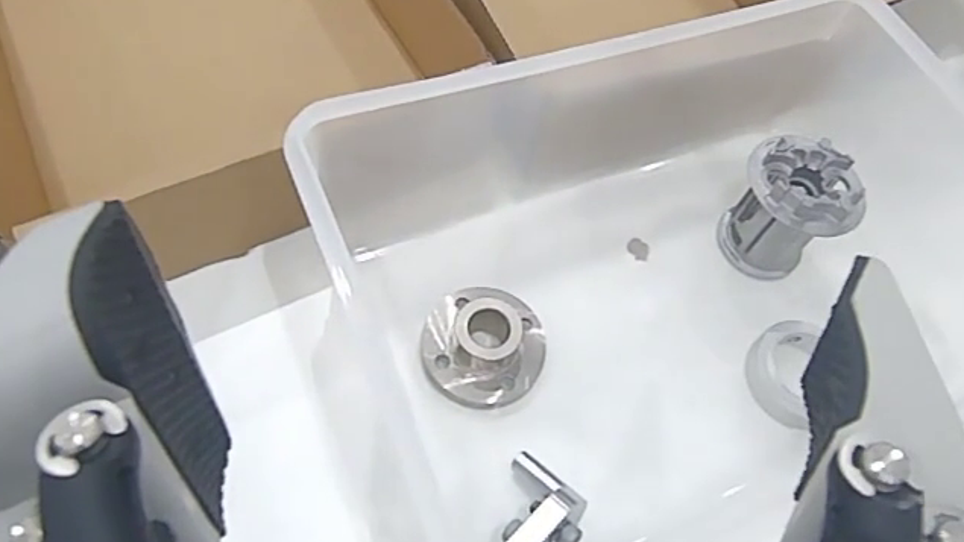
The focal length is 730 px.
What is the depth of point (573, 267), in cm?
36.4
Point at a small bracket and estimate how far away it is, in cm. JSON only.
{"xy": [536, 538], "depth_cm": 27.6}
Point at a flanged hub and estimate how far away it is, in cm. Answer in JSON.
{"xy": [485, 346], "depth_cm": 33.3}
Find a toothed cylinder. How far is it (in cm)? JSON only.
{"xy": [791, 202], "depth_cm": 33.6}
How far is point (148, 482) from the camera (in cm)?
8.6
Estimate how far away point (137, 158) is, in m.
0.37
